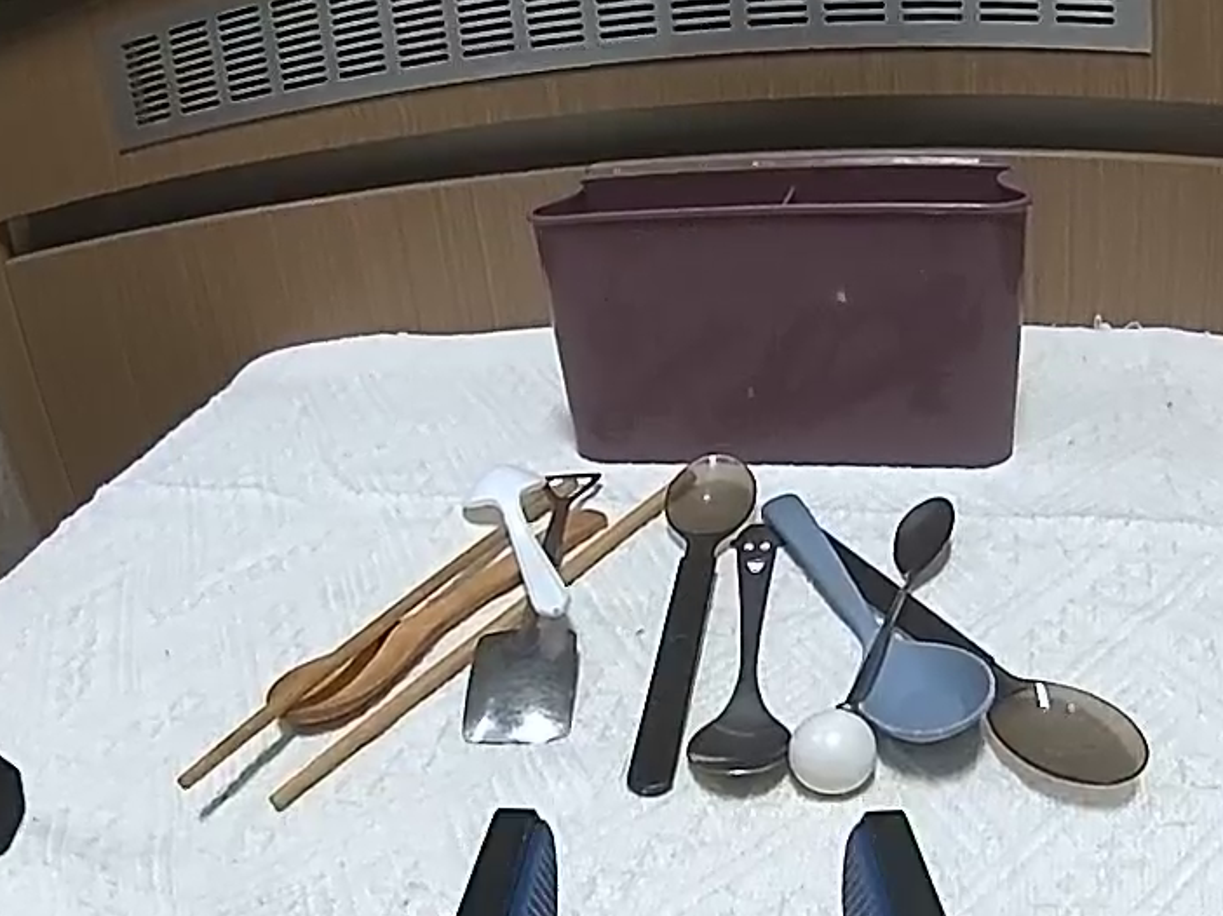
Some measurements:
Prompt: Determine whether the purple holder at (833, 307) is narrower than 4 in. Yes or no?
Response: no

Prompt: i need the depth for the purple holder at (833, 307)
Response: About 38.2 cm.

